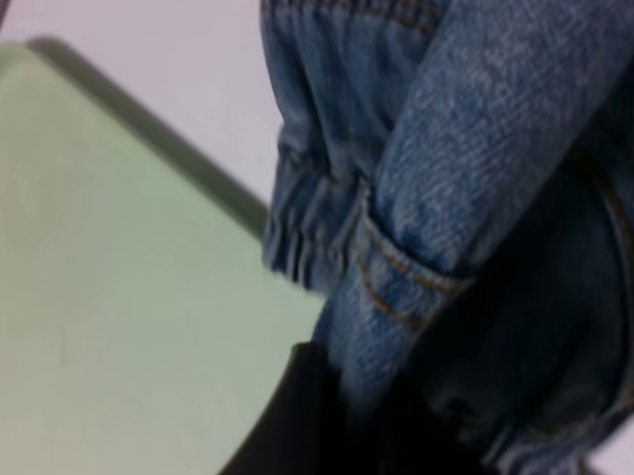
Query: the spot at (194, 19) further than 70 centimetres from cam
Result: no
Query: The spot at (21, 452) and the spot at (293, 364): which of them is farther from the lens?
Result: the spot at (21, 452)
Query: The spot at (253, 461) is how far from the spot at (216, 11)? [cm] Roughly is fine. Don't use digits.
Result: twenty-seven centimetres
